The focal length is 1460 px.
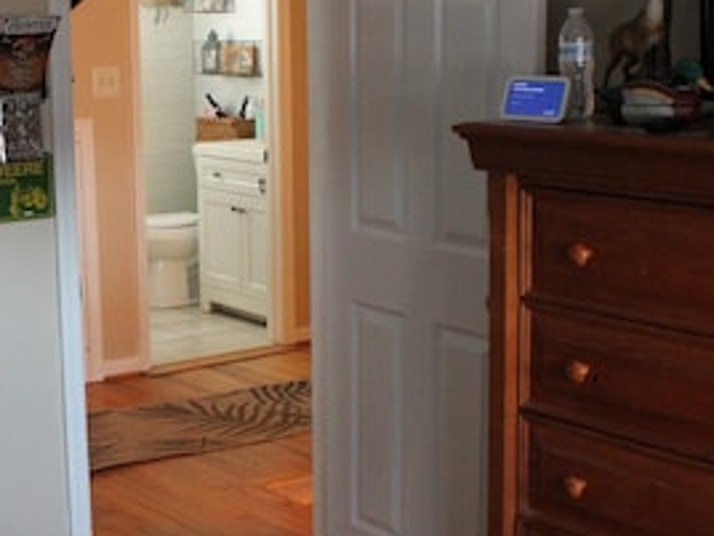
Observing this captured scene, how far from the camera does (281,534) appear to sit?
4409 mm

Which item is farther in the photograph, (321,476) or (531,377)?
(321,476)

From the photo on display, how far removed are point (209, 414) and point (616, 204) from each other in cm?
327

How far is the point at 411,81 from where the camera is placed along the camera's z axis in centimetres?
359

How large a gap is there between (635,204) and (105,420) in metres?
3.38

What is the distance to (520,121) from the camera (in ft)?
9.37

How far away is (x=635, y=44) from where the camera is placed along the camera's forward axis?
2999 millimetres

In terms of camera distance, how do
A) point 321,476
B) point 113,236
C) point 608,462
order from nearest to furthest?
point 608,462 < point 321,476 < point 113,236

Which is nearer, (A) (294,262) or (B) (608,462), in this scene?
(B) (608,462)

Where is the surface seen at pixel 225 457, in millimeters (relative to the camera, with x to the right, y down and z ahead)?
(-467, 669, 5136)

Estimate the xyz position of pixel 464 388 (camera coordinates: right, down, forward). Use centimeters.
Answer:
(26, 29, 357)

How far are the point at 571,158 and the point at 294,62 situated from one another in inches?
157

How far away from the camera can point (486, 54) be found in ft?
11.1

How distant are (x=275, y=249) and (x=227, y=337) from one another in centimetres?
53

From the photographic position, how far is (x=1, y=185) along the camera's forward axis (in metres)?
3.41

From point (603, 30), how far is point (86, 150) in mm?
3239

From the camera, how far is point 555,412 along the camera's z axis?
2.81m

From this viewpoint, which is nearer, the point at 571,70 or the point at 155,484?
the point at 571,70

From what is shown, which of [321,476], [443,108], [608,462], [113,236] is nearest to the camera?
[608,462]

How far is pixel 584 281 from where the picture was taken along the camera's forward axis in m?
2.71

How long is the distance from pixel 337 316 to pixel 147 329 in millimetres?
2576

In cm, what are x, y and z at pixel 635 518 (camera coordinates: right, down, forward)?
(51, 46, 269)

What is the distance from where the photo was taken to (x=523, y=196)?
2.80 m
